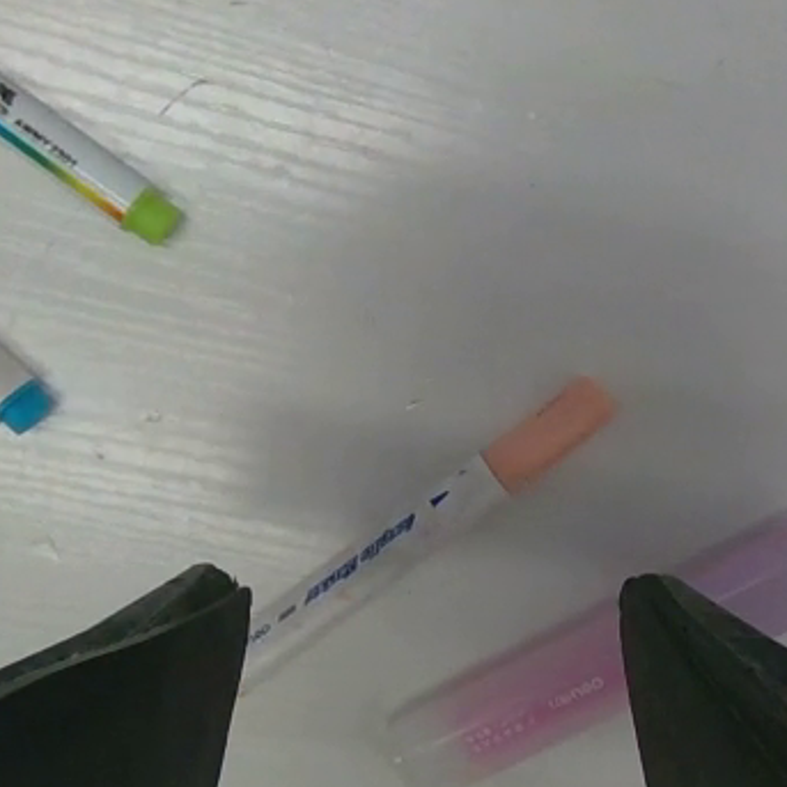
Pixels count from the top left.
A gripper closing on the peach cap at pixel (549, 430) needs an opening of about 1.3cm.
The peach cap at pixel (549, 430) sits 20.4cm from the camera.
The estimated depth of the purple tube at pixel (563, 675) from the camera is 21.7cm.
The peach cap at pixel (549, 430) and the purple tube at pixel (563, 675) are 6.0cm apart.
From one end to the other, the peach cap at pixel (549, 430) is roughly 3.2cm.
